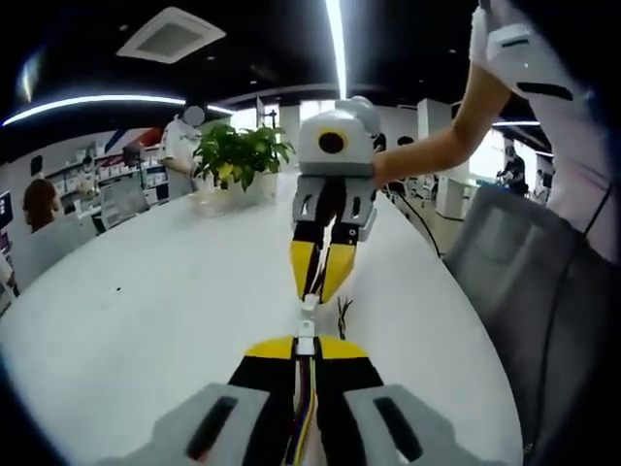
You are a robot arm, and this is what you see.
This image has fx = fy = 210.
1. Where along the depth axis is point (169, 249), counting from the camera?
I'd estimate 408 millimetres.
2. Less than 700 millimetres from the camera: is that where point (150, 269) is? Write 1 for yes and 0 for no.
1
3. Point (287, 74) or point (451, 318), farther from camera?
Point (287, 74), by depth.
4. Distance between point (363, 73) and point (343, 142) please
That's roughly 4649 millimetres.
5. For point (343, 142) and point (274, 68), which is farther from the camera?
Point (274, 68), by depth.
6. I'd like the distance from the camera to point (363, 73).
Around 3127 millimetres.
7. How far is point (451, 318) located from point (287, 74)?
Roughly 4949 millimetres.
